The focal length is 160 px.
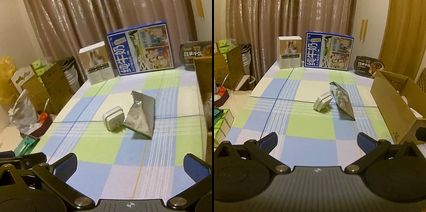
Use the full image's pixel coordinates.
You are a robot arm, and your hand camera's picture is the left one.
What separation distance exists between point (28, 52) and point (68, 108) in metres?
1.583

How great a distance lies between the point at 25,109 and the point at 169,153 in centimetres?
119.2

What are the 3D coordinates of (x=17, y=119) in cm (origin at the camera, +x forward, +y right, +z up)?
(117.1, -72.0, -9.4)

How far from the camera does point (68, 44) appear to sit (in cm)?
173.1

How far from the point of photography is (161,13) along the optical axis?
4.222ft

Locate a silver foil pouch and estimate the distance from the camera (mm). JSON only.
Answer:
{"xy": [141, 116], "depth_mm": 413}

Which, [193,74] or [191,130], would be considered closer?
[191,130]

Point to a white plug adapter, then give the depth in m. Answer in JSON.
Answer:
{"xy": [113, 118], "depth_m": 0.450}

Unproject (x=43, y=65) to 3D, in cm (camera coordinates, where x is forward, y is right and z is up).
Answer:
(149.6, -62.5, 40.0)

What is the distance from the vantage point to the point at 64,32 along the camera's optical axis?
65.59 inches

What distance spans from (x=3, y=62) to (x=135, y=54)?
1408 mm

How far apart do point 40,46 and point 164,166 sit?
209.1 centimetres

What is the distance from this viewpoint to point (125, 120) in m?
0.411

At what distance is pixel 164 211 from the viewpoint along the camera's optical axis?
0.155ft

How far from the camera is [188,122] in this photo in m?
0.394

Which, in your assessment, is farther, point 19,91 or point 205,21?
point 19,91

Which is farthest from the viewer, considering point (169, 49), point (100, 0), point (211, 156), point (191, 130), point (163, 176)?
point (100, 0)

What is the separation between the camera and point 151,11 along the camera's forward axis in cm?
130.6

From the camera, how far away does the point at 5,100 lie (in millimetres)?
1446
